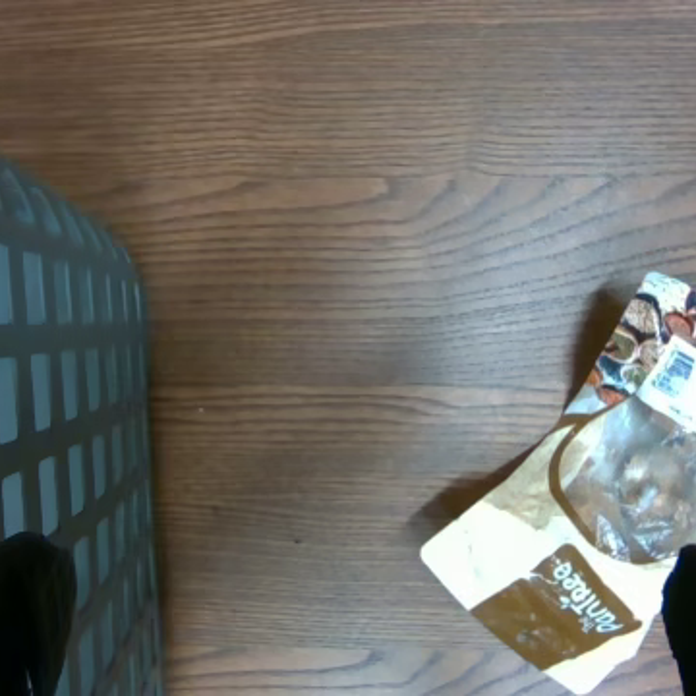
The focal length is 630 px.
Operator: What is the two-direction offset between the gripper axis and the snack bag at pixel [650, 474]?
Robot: right by 16cm / down by 14cm
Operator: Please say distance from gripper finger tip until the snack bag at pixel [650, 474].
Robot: 30cm
